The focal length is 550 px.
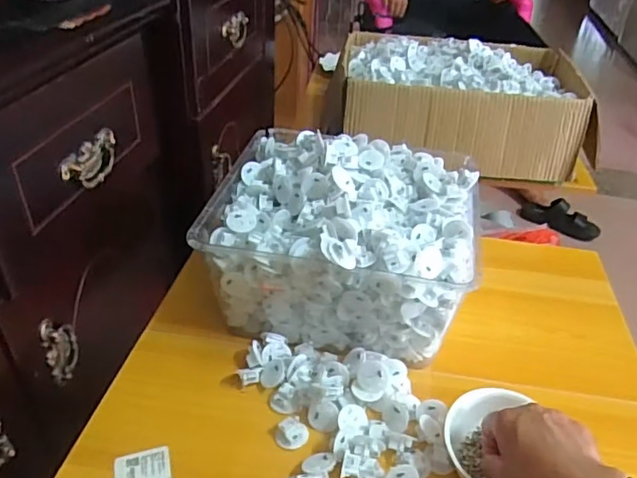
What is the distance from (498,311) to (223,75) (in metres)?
0.502

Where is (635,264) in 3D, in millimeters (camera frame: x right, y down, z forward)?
(1047, 84, 1763)

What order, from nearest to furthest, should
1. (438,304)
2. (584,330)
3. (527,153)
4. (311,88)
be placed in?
(438,304) → (584,330) → (527,153) → (311,88)

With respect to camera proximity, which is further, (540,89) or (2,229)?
(540,89)

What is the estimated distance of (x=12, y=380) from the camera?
54.2cm

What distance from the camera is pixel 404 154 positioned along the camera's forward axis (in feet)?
2.399

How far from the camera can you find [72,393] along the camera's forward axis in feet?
2.066

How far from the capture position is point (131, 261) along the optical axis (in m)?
0.728

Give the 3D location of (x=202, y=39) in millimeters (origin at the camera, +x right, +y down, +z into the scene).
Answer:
(-146, -252, 702)

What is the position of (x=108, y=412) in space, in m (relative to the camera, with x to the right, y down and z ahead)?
(-0.214, 0.178, 0.572)

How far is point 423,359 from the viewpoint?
62.8cm

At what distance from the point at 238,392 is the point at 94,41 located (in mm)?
379

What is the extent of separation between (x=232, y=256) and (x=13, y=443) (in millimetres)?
282

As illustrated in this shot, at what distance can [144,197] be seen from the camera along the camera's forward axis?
71.5 cm

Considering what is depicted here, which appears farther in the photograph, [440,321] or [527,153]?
[527,153]

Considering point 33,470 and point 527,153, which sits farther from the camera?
point 527,153

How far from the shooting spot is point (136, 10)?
0.568 meters

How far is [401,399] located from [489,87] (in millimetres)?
563

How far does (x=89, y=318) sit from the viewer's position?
0.650m

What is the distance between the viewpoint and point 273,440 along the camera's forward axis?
55.2 centimetres

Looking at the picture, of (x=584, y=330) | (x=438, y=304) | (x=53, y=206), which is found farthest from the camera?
(x=584, y=330)

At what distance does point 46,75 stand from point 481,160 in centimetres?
66.9

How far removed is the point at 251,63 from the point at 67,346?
51.3 centimetres
